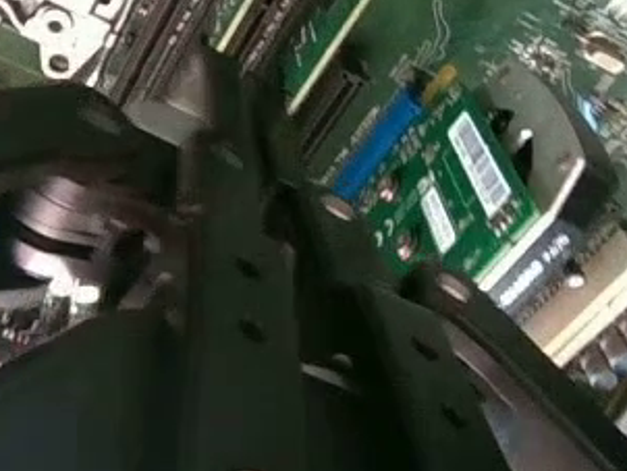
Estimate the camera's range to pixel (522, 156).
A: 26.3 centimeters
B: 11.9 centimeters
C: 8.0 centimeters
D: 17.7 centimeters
D
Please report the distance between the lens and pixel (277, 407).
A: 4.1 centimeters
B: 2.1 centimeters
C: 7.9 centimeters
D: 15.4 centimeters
C
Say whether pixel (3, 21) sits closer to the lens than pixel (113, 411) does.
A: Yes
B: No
B
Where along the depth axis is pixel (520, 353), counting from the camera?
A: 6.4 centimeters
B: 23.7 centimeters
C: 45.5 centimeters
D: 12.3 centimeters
D
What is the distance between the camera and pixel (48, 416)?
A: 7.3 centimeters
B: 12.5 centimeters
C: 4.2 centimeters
A
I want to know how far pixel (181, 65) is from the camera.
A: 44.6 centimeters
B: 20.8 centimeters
B
